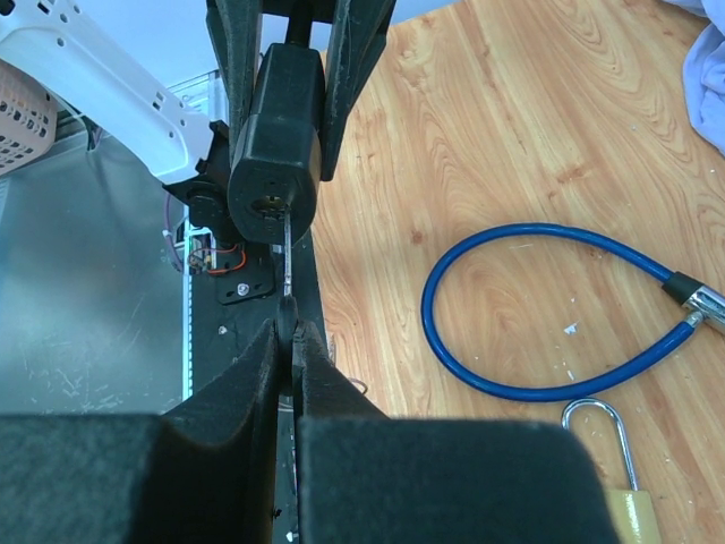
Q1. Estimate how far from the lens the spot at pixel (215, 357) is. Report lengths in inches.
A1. 20.5 inches

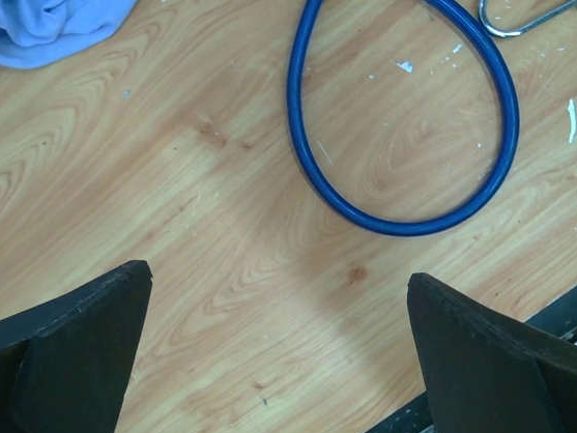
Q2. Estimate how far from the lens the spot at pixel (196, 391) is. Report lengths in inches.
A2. 15.5 inches

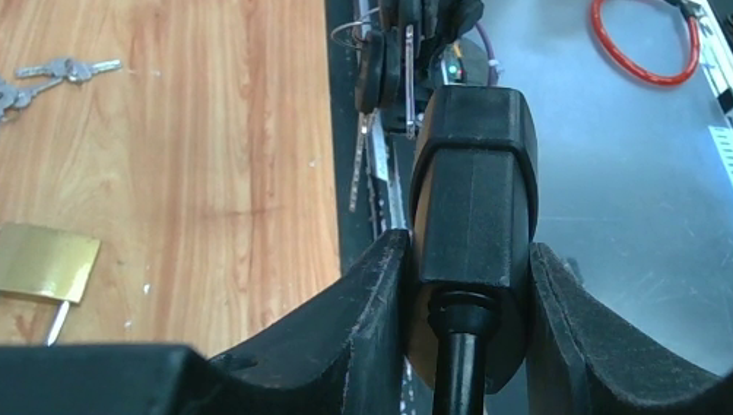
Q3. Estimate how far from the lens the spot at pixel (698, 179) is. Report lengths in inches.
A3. 27.7 inches

